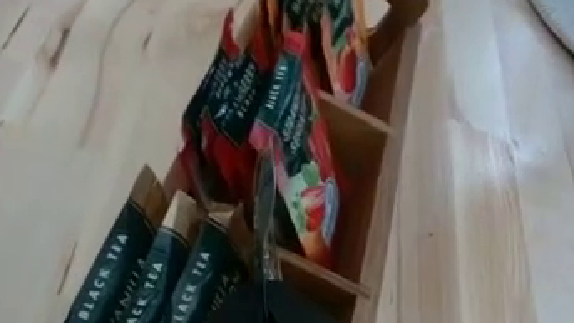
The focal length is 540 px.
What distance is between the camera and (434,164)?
30.6cm

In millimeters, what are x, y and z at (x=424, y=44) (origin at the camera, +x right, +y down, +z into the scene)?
(86, -74, 373)

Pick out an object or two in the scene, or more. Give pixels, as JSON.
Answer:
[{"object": "sachets", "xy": [263, 210]}]

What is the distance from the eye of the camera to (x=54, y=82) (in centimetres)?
23.0

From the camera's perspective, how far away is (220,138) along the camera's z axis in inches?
6.39

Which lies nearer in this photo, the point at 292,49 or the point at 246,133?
the point at 246,133

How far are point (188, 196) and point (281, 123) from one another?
0.038m

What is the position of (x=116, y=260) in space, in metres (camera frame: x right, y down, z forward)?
(-0.041, 0.024, 0.125)

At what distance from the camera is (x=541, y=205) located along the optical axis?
12.83 inches

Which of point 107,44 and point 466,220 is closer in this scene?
point 107,44

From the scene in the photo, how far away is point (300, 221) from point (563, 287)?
7.22 inches

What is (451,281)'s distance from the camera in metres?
0.262

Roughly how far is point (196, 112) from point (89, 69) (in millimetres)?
105

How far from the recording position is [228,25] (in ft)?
0.631

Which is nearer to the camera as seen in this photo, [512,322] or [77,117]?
[77,117]

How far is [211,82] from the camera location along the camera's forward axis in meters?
0.175

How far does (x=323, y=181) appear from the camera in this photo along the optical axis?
0.643 ft

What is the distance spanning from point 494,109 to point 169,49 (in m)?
0.208
